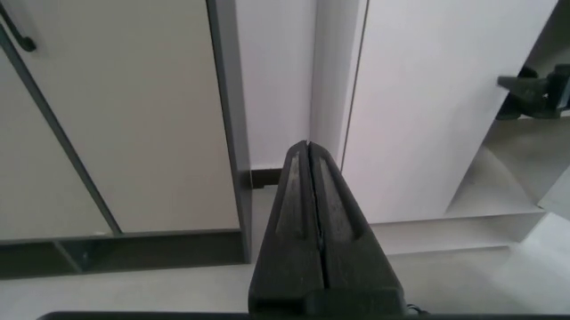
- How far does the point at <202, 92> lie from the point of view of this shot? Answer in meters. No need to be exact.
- about 0.40 m
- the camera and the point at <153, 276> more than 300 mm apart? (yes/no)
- yes
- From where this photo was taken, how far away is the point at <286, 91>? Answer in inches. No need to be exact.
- about 27 in
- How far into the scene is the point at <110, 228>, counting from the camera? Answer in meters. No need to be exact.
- about 0.55 m
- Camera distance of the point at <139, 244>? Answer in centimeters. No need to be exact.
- about 65 cm
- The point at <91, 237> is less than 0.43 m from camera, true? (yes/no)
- no
